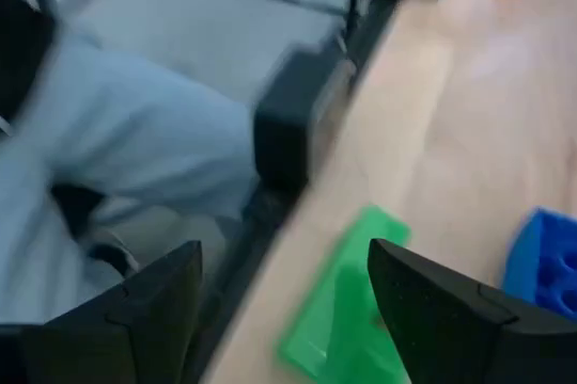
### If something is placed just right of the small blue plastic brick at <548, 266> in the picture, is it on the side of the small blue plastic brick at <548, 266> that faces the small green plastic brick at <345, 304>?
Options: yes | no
no

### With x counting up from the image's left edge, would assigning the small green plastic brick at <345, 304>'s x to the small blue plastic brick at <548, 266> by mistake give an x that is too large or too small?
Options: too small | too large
too small

